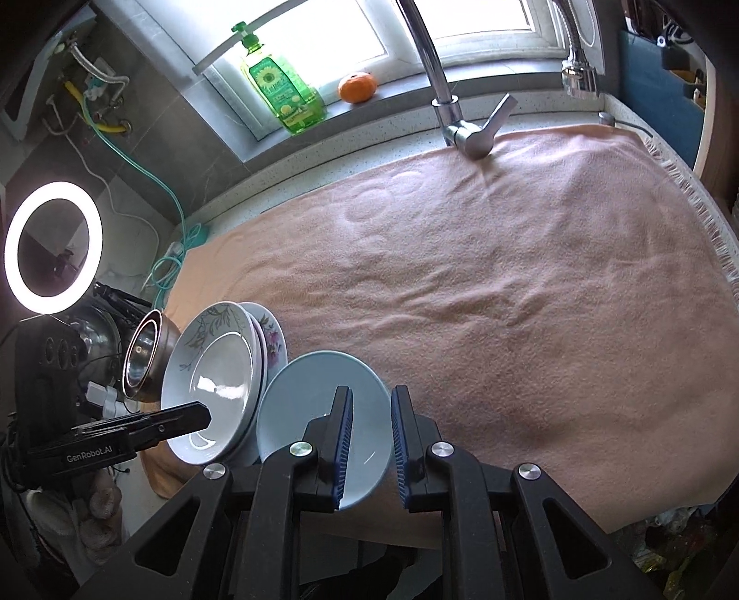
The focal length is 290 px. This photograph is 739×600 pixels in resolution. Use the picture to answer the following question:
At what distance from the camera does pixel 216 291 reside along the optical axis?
1.338 feet

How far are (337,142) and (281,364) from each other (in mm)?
460

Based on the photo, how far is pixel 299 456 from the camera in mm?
76

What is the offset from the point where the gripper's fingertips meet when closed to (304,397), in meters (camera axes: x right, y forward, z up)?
(-0.052, 0.077, -0.022)

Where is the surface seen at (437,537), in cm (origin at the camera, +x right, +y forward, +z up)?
(5.0, 16.6, -16.5)

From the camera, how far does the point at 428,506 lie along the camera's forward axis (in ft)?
0.219

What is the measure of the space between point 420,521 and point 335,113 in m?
0.634

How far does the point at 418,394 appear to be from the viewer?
0.217 metres

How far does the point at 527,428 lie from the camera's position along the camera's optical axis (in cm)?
17.5

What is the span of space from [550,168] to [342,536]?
432mm

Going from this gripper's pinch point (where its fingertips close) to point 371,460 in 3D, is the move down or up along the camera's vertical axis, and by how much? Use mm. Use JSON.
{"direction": "down", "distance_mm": 53}

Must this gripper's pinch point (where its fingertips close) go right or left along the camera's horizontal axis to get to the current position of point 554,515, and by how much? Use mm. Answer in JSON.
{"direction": "right", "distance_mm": 47}

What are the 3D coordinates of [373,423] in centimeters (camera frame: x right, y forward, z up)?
(0.2, 17.9, -6.8)

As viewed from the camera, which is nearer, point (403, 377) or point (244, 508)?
point (244, 508)

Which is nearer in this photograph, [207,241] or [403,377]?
[403,377]

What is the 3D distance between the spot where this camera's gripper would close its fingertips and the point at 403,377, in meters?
0.103

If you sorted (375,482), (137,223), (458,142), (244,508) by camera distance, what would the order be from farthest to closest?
(137,223) → (458,142) → (375,482) → (244,508)

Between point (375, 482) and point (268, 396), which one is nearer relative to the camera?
point (375, 482)

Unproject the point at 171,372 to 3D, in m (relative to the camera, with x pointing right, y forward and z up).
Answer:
(-0.257, 0.297, -0.066)

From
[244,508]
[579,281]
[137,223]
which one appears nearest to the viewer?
[244,508]

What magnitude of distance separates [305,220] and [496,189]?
0.856 ft

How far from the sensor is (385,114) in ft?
1.428

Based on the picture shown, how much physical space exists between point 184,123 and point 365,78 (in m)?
0.398

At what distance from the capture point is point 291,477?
0.219 ft

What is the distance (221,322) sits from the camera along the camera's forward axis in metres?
0.307

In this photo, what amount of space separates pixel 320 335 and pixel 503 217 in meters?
0.222

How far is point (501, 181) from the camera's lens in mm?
271
